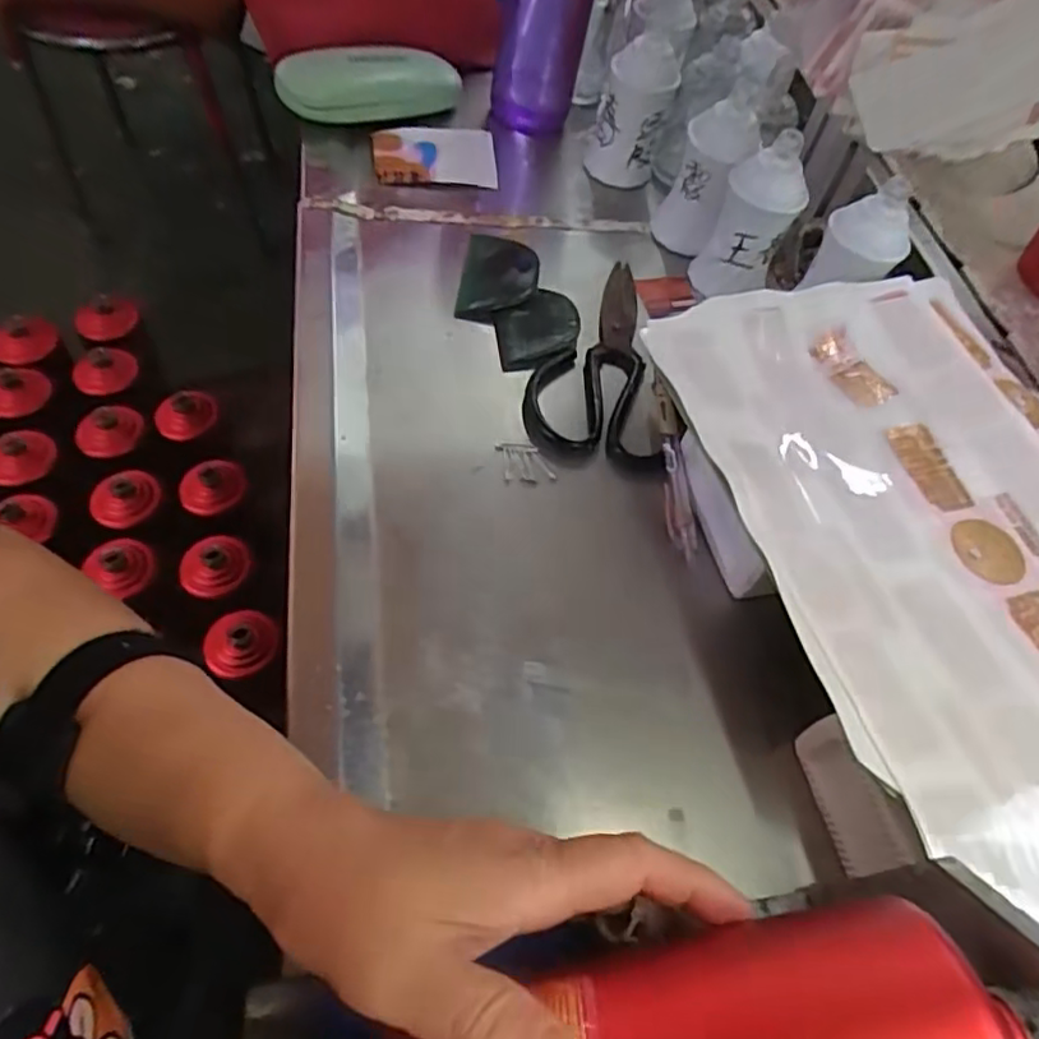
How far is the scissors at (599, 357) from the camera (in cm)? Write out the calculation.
Opposite edges: (618, 262), (653, 472)
Physical size across the line of sight ≈ 14.7 cm
Apparent size = √((653 − 618)² + (472 − 262)²) = 213 px
Focal length ≈ 740 px
Distance = focal length × physical size / apparent size = 740 × 14.7 / 213 = 51.1 cm
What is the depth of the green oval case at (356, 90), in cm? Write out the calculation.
Opposite edges: (274, 89), (462, 83)
Physical size across the line of sight ≈ 15.6 cm
Apparent size = √((462 − 274)² + (89 − 83)²) = 188 px
Distance = focal length × physical size / apparent size = 740 × 15.6 / 188 = 61.4 cm
